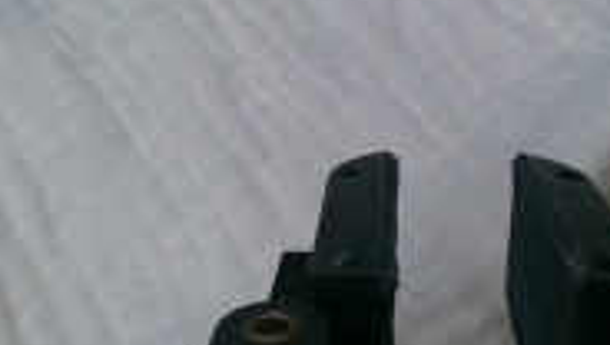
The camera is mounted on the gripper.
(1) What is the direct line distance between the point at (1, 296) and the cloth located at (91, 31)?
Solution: 3 inches.
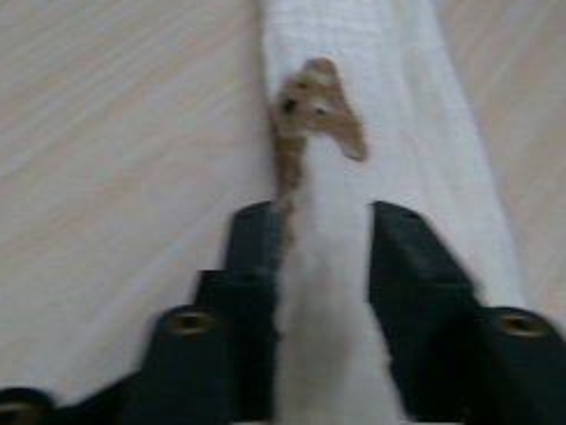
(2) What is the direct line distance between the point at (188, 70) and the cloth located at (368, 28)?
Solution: 3 inches.
